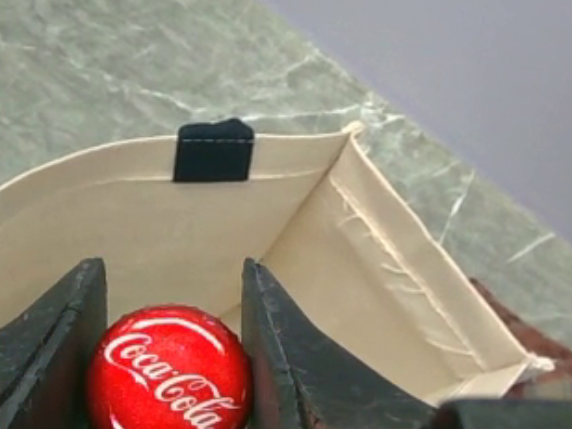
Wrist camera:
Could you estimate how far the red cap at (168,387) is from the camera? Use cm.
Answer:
Approximately 11.3 centimeters.
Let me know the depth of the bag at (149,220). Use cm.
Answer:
Maybe 37.2 centimeters.
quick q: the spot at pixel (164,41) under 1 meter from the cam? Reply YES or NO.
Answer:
YES
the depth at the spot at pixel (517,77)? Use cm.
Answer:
64.0 centimeters, roughly.
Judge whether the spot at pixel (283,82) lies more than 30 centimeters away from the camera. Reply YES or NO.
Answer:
YES
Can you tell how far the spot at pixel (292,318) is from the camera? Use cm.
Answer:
About 11.1 centimeters from the camera.
